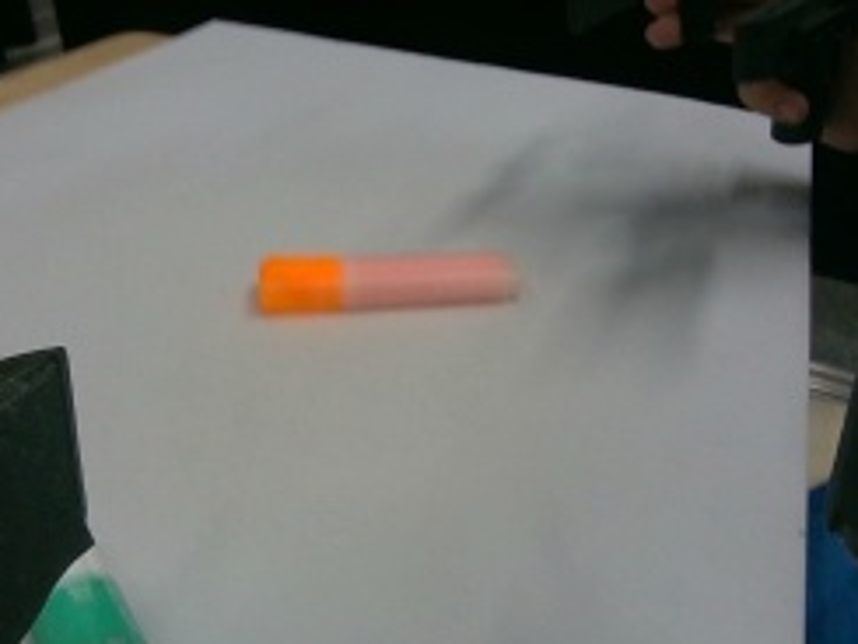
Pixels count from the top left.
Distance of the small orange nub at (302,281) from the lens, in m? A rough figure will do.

About 0.32 m

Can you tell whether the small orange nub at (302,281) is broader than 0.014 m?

Yes

